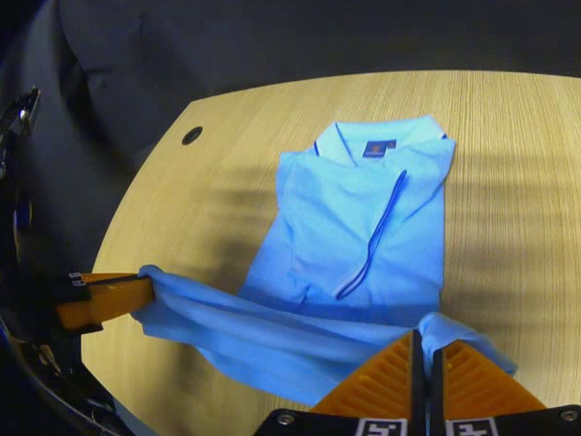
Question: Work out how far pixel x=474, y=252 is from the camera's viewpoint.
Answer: It's roughly 9.8 inches from the lens.

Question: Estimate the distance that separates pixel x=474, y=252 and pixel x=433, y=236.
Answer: Estimated: 1.8 inches.

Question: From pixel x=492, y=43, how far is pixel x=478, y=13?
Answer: I'd say 2.7 inches.

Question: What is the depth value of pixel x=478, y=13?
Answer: Pixel x=478, y=13 sits about 11.0 inches away.

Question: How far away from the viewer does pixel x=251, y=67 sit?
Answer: Approximately 23.2 inches.

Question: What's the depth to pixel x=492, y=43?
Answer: 12.6 inches or so.

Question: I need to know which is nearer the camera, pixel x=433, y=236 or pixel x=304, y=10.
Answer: Pixel x=433, y=236 is nearer the lens.

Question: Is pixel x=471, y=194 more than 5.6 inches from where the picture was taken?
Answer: yep

